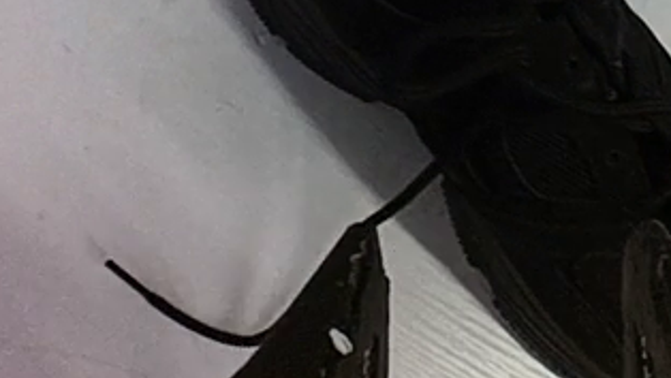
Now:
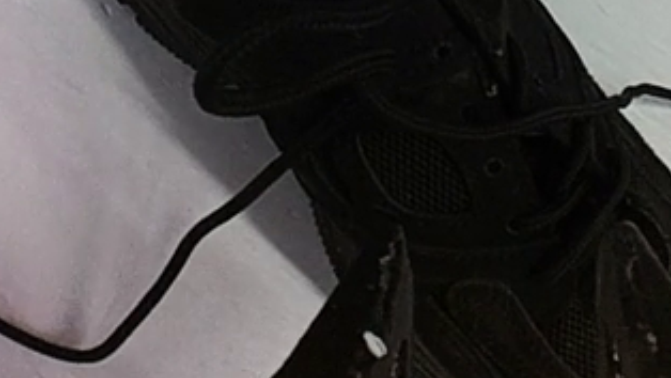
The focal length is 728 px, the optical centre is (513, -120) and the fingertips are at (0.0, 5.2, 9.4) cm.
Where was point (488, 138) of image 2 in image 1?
[609, 134]
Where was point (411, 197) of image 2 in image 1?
[545, 185]
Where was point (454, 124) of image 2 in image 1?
[582, 124]
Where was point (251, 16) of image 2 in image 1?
[405, 36]
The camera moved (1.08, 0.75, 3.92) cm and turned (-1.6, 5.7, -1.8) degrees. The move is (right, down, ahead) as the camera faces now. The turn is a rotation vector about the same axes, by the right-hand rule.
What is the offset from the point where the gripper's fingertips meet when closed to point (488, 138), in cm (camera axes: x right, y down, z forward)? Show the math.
In image 1: (609, 134)
Lens distortion: too large to triangulate
Depth ~ 16.0 cm
Right of the camera ~ -0.6 cm
Down from the camera ~ 5.9 cm
Offset = (right, down, depth) - fingertips = (-0.6, 5.9, 16.0) - (0.0, 5.2, 9.4) = (-0.6, 0.7, 6.6) cm
If I closed now, would that point be between the fingertips? no
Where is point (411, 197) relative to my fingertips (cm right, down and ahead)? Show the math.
In image 1: (545, 185)
Lens distortion: too large to triangulate
Depth ~ 15.6 cm
Right of the camera ~ -2.4 cm
Down from the camera ~ 7.3 cm
Offset = (right, down, depth) - fingertips = (-2.4, 7.3, 15.6) - (0.0, 5.2, 9.4) = (-2.4, 2.1, 6.2) cm
If I closed now, would that point be between the fingertips? no
